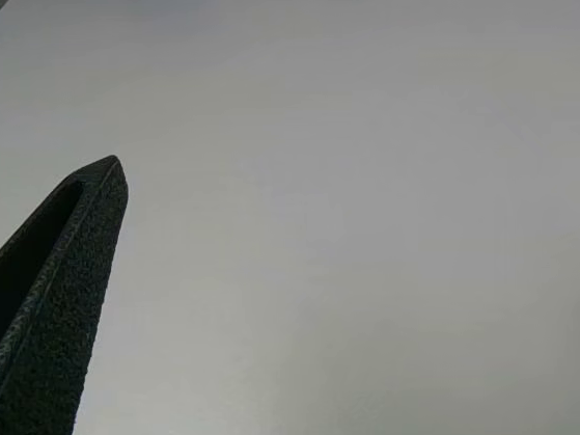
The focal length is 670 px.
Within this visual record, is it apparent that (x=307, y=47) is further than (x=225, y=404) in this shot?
Yes

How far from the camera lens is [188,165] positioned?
34.5cm

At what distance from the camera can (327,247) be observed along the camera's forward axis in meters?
0.290

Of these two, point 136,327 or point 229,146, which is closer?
point 136,327

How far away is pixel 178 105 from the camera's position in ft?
1.267

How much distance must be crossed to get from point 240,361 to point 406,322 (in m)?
0.065

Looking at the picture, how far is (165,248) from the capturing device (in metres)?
0.304

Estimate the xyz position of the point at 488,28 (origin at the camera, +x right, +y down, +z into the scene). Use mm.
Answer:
(124, -118, 404)

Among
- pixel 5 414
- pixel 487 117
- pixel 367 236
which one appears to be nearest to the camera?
pixel 5 414

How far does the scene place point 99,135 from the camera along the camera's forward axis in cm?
37.6

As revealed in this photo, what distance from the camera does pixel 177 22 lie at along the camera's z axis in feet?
1.521

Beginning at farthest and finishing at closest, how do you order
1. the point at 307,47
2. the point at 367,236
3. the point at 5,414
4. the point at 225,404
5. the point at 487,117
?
the point at 307,47 → the point at 487,117 → the point at 367,236 → the point at 225,404 → the point at 5,414

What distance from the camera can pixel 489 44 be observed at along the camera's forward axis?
39.2 cm

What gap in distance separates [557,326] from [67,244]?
0.655 feet

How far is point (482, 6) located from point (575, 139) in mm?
147

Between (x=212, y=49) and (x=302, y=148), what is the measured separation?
0.418ft

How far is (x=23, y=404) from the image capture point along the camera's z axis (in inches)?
3.24

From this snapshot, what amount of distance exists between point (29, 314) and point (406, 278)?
20.1 cm

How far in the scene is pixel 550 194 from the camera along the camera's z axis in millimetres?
293

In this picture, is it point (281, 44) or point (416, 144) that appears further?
point (281, 44)

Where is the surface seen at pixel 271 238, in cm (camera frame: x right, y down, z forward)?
(-0.7, 0.9, 29.9)

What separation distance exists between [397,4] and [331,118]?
0.133 meters

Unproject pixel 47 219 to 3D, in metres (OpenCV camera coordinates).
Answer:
(-0.036, 0.000, 0.103)
